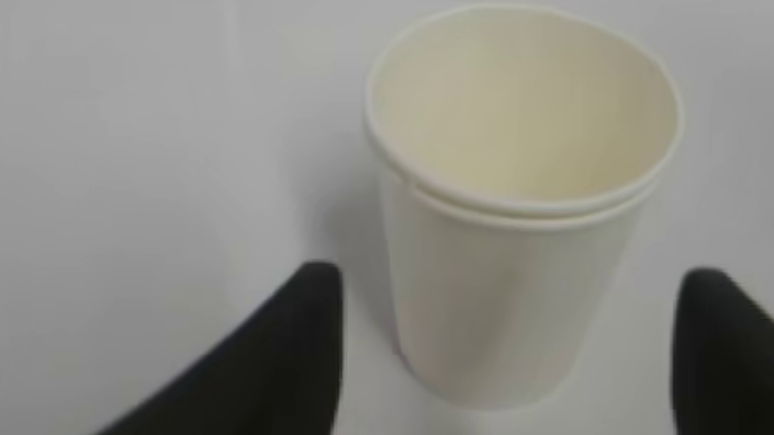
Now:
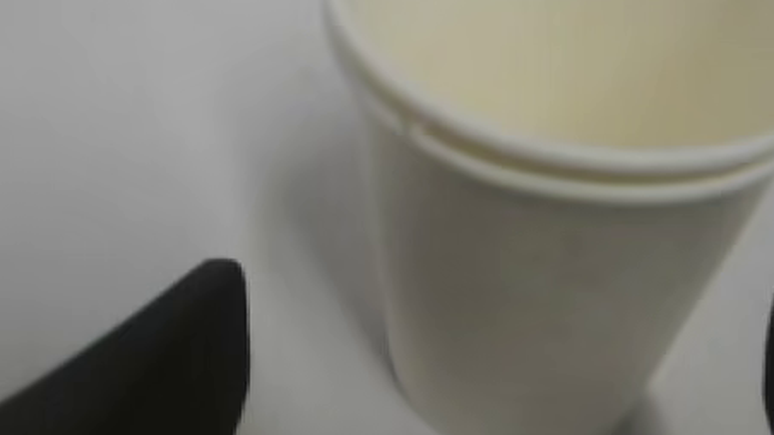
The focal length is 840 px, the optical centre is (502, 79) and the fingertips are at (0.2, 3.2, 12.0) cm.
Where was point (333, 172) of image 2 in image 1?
[361, 205]
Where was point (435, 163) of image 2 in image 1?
[424, 206]
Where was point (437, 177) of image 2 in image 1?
[427, 214]
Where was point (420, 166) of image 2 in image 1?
[416, 207]
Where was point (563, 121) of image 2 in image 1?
[521, 176]
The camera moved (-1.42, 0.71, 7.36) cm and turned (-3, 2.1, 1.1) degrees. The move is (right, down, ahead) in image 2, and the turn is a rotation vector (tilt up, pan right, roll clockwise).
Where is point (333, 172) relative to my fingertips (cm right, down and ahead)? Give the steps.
Same point in image 1: (361, 205)
Lens distortion: small
Corrected for the turn = (361, 205) rotated by (3, -2.1, -1.1) degrees = (332, 164)
Disparity in y = 164 - 172 = -8 px, too small to triangulate
Depth ≈ 19.3 cm
Right of the camera = (x - centre x) × depth / focal length = (333 - 502) × 19.3 / 840 = -3.9 cm
Down from the camera = (y - centre y) × depth / focal length = (172 - 79) × 19.3 / 840 = 2.1 cm
From the fingertips = (right, down, depth) - fingertips = (-3.9, 2.1, 19.3) - (0.2, 3.2, 12.0) = (-4.1, -1.1, 7.3) cm
Between the fingers? no
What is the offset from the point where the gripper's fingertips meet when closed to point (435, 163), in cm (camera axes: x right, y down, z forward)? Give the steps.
Same point in image 1: (424, 206)
Lens distortion: small
Corrected for the turn = (424, 206) rotated by (3, -2.1, -1.1) degrees = (395, 164)
Disparity in x = 395 - 435 = -40 px
Pixels from centre = 395 - 502 = -107 px
Depth = (focal length × move right - pixels from centre × move ahead) / disparity = (840 × (-1.42) - (-107) × 7.36) / (-40) = (-1192.8 - (-787.52)) / (-40) = -405.28 / (-40) = 10.1 cm
Right of the camera = (x - centre x) × depth / focal length = (435 - 502) × 10.1 / 840 = -0.8 cm
Down from the camera = (y - centre y) × depth / focal length = (163 - 79) × 10.1 / 840 = 1.0 cm
From the fingertips = (right, down, depth) - fingertips = (-0.8, 1.0, 10.1) - (0.2, 3.2, 12.0) = (-1.0, -2.2, -1.9) cm
Between the fingers? no
